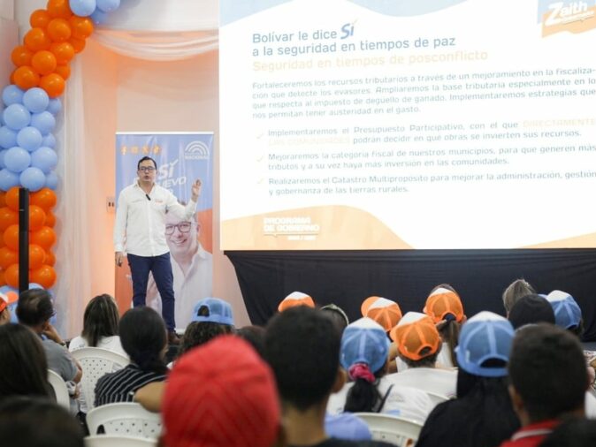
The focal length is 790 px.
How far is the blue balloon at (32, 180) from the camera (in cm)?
669.1
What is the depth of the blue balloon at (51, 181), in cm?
690.6
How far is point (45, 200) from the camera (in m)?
6.855
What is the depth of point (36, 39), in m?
6.812
